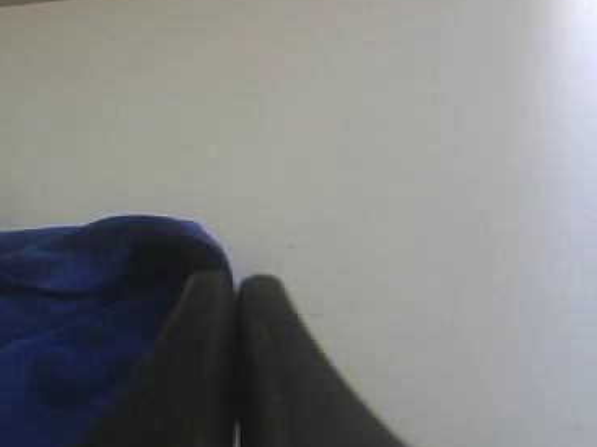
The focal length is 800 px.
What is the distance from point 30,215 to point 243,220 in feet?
0.411

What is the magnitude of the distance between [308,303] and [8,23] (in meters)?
0.456

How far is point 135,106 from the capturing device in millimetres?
545

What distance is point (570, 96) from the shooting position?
1.669 ft

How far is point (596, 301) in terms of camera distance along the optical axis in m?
0.372

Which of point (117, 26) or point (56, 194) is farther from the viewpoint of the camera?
point (117, 26)

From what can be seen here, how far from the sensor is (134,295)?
0.360 m

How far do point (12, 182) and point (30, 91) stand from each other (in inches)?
4.79

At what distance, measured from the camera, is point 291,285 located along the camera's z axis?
1.283 feet

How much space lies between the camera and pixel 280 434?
0.079 meters

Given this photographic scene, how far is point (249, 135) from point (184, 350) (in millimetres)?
414

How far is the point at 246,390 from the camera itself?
0.324 ft

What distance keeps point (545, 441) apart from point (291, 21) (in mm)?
410

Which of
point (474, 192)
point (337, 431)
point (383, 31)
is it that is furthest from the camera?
point (383, 31)

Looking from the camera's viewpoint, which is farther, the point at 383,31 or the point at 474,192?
the point at 383,31

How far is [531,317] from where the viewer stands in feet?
1.202

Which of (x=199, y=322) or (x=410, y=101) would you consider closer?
(x=199, y=322)

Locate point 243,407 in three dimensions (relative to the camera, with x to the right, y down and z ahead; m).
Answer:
(-0.007, 0.022, 0.102)

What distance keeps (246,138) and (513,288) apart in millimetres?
194

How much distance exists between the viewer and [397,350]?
14.01 inches

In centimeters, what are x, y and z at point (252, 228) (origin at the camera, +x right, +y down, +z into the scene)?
(-2.4, 0.3, 42.8)

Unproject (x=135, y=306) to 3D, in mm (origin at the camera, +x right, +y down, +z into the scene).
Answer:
(-71, 36, 352)

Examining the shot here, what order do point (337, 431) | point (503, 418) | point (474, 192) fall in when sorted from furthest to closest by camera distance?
point (474, 192)
point (503, 418)
point (337, 431)
